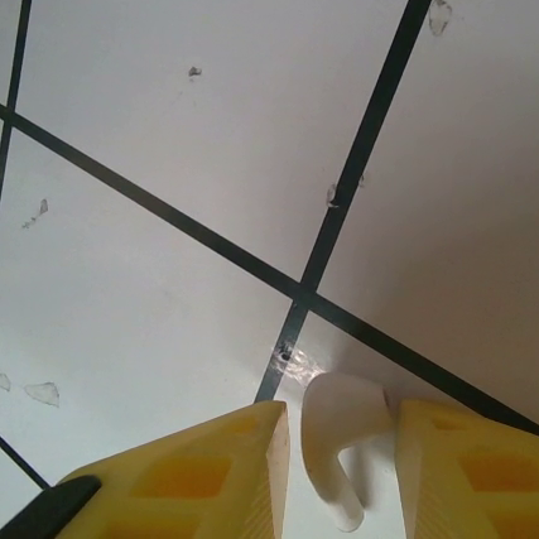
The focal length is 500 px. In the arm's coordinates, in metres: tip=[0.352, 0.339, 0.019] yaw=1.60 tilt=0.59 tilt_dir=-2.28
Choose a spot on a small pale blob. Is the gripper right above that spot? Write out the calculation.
Small pale blob: pixel (46, 393)
Spot straight below the gripper: (344, 425)
Offset right in the image ≈ -0.099 m
Offset up in the image ≈ -0.012 m (as if seen from straight overhead; perspective puts the point's pixel above the landing spot)
Image right, in the arm's axes = (cos(yaw), sin(yaw)) = (cos(1.60), sin(1.60)) = (-0.029, 1.000)
Image up, in the arm's axes = (-sin(yaw), cos(yaw)) = (-1.000, -0.029)
Move = offset right × image right + offset up × image up = -0.099 × (-0.029, 1.000) + (-0.012) × (-1.000, -0.029) = (0.015, -0.099) m
Target = tip + move = (0.352, 0.339) + (0.015, -0.099) = (0.367, 0.240) m
Distance to move = √(0.015² + (-0.099)²) = 0.100 m
Lined up (within 0.02 m)? 0.100 ≥ 0.02, so no
